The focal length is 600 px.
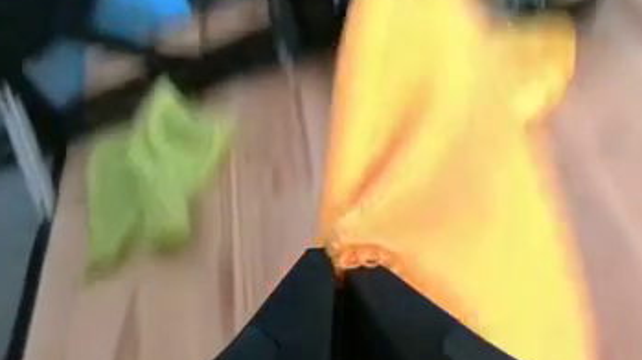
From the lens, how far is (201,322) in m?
0.513

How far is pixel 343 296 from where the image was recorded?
0.090 metres

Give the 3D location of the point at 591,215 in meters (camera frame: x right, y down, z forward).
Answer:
(0.201, 0.027, 0.457)

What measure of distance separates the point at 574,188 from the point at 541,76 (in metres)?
0.116

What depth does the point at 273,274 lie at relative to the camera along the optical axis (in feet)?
1.704

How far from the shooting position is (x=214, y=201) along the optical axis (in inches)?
23.48

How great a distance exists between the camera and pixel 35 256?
63.7 centimetres

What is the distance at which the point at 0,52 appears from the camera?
63.1cm

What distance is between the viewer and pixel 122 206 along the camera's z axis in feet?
1.987

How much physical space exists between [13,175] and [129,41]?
9.01 inches

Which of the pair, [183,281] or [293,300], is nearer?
[293,300]

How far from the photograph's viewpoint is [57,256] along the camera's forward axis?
2.055 feet

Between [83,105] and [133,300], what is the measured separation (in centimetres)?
31.9

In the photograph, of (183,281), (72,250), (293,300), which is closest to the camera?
(293,300)

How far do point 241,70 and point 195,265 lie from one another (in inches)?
10.13

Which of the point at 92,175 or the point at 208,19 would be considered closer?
the point at 92,175

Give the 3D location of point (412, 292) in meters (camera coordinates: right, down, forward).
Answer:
(0.013, 0.016, 0.085)

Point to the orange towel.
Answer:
(457,153)
